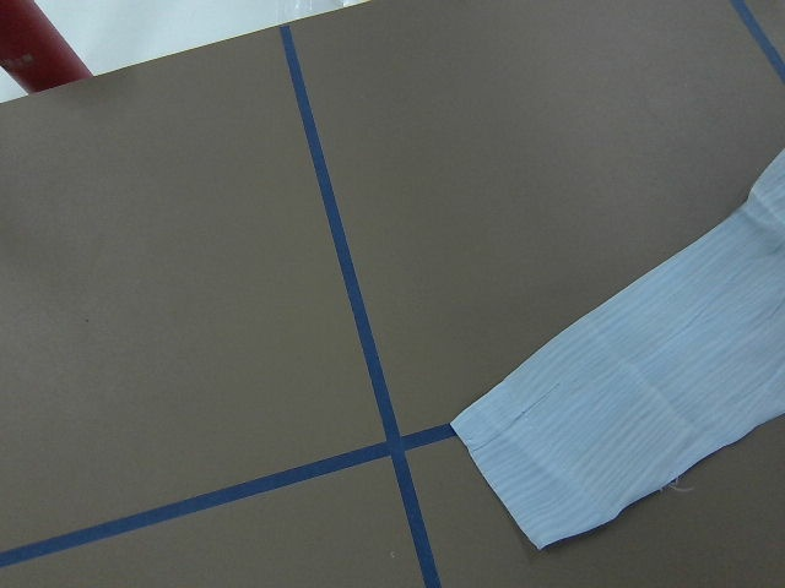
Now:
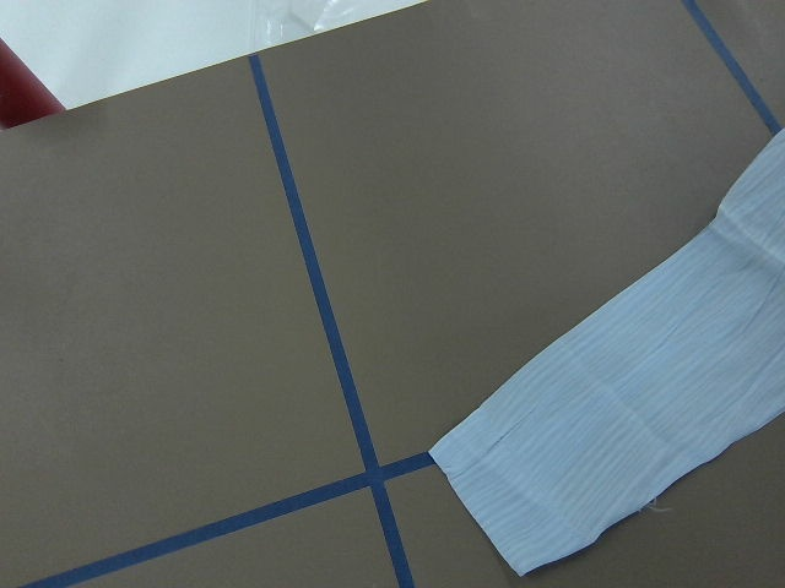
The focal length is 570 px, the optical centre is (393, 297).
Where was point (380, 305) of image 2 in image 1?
[405, 277]
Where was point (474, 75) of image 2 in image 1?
[505, 51]
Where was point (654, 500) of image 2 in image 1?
[676, 479]
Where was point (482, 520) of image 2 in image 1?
[502, 492]
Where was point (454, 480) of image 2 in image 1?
[475, 453]
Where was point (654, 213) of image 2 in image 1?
[684, 194]
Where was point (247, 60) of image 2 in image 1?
[277, 31]
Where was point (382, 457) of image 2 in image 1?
[403, 427]
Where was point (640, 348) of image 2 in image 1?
[667, 328]
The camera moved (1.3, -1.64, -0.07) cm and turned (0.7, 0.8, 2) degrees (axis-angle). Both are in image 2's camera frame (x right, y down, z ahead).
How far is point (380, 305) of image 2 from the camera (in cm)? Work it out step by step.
Same point in image 1: (405, 277)
Lens distortion: small
With the camera's turn undone = (405, 277) rotated by (-0.7, -0.8, -2) degrees = (396, 284)
Disparity in y = 284 - 305 = -21 px
Pixels from centre = 284 - 297 = -13 px
Depth = (focal length * move down - pixels from centre * move ahead) / disparity = (570 * (-1.64) - (-13) * (-0.07)) / (-21) = (-934.8 - 0.91) / (-21) = -935.71 / (-21) = 44.6 cm
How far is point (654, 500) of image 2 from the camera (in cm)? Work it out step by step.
Same point in image 1: (676, 479)
Lens distortion: small
With the camera's turn undone = (676, 479) rotated by (-0.7, -0.8, -2) degrees = (673, 476)
Disparity in y = 476 - 500 = -24 px
Pixels from centre = 476 - 297 = 179 px
Depth = (focal length * move down - pixels from centre * move ahead) / disparity = (570 * (-1.64) - 179 * (-0.07)) / (-24) = (-934.8 - (-12.53)) / (-24) = -922.27 / (-24) = 38.4 cm
